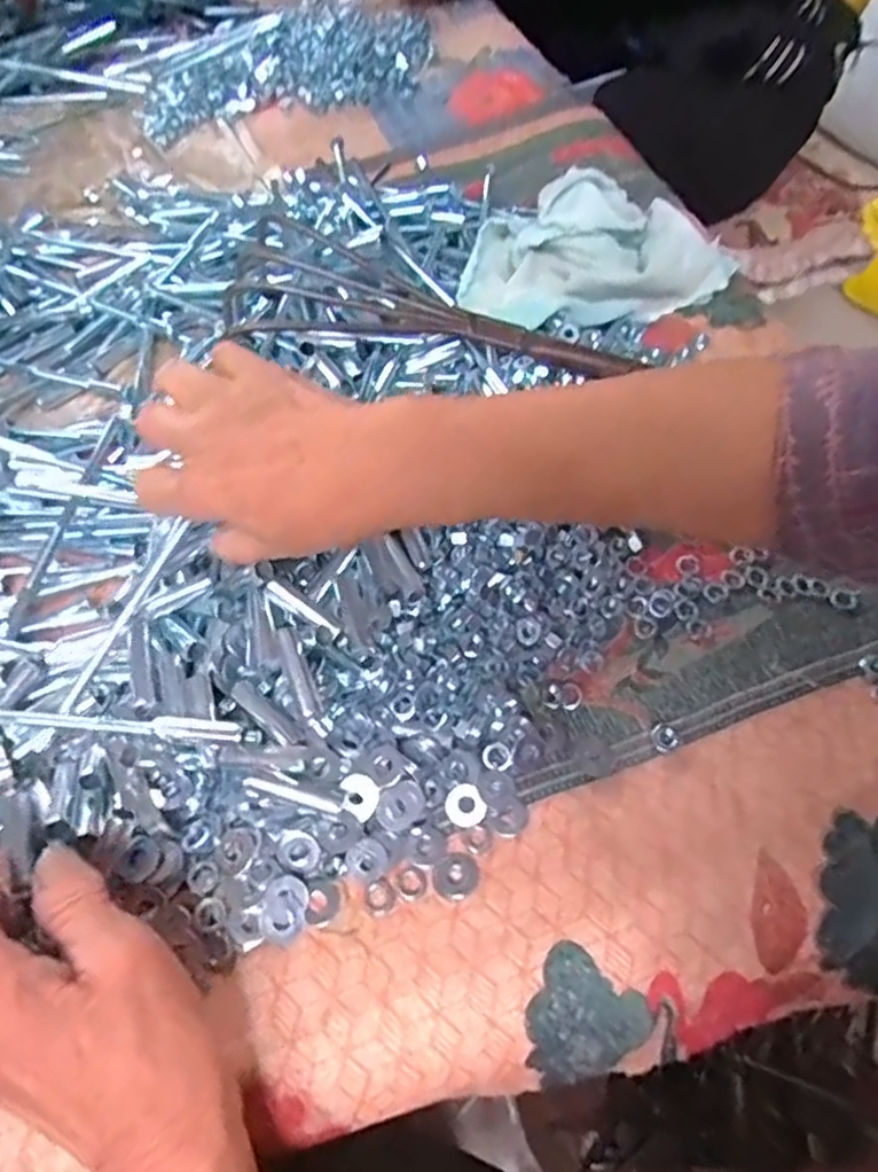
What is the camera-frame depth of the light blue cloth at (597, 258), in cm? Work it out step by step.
Edge pixels: (460, 279), (737, 265)
Physical size across the line of sight: about 19.2 cm
Size in pixels = sqrt((737 - 460)^2 + (279 - 265)^2) = 277 px
Focal length: about 750 px
Depth = focal length * physical size / size in pixels = 750 * 19.2 / 277 = 52.0 cm
